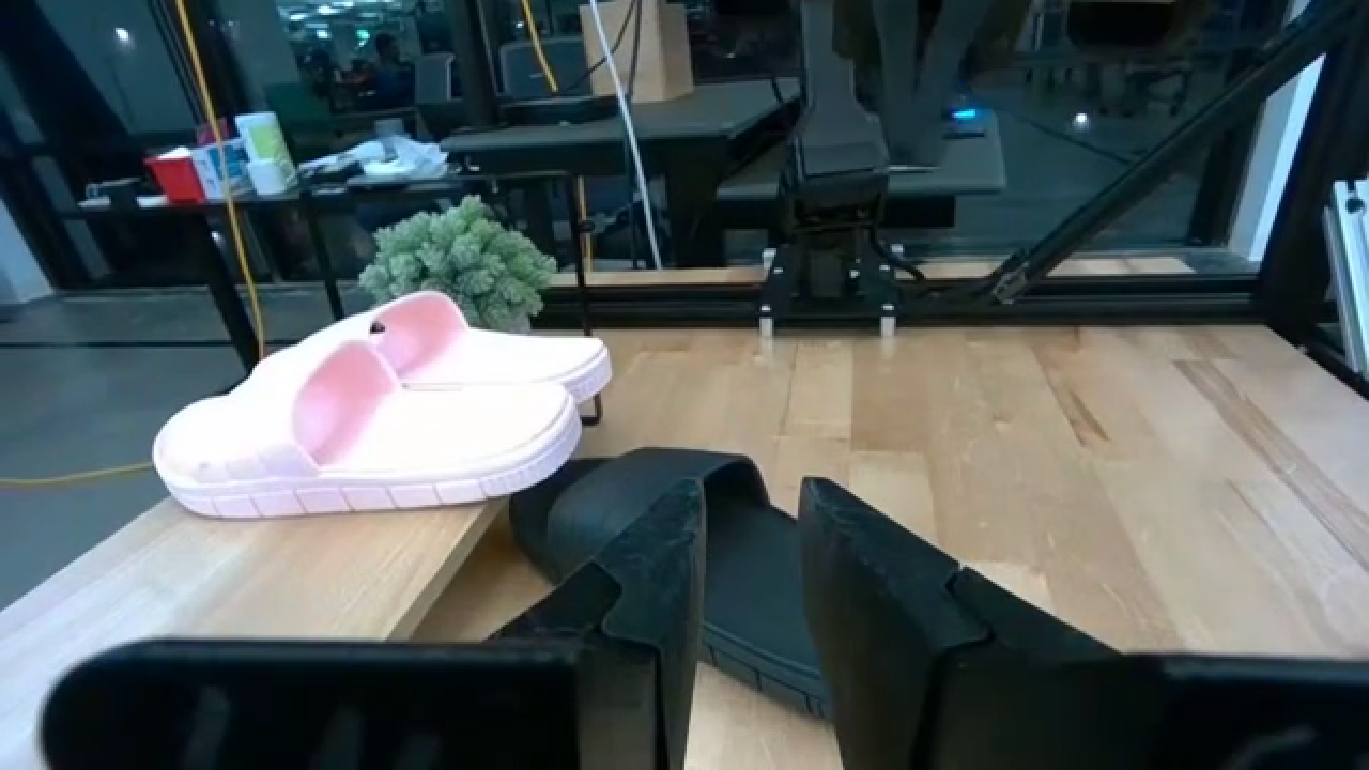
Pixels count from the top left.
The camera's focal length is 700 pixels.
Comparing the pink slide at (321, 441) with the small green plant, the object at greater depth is the small green plant.
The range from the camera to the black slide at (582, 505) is 339 millimetres.
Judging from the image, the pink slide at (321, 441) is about 247 millimetres long.
